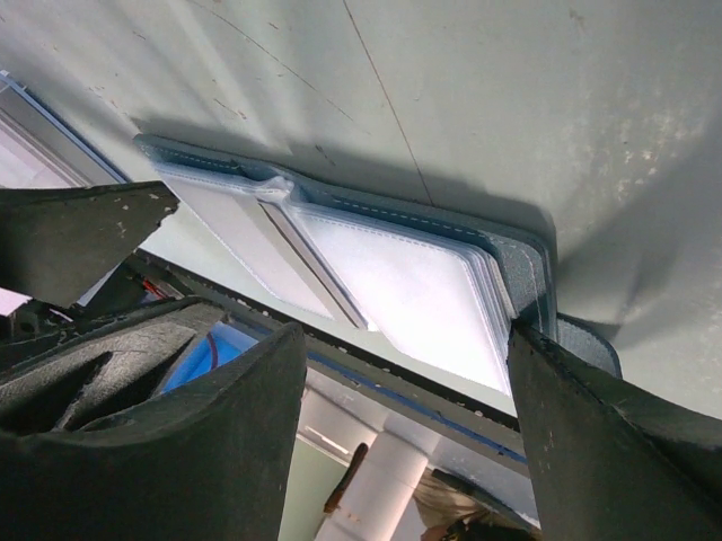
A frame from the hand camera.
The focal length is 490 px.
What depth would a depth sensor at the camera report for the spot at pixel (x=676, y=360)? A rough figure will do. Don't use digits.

twelve centimetres

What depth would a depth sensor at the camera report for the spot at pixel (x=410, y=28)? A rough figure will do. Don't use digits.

eight centimetres

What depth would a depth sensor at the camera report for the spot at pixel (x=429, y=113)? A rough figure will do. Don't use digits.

nine centimetres

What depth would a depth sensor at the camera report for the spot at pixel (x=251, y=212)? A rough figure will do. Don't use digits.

sixteen centimetres

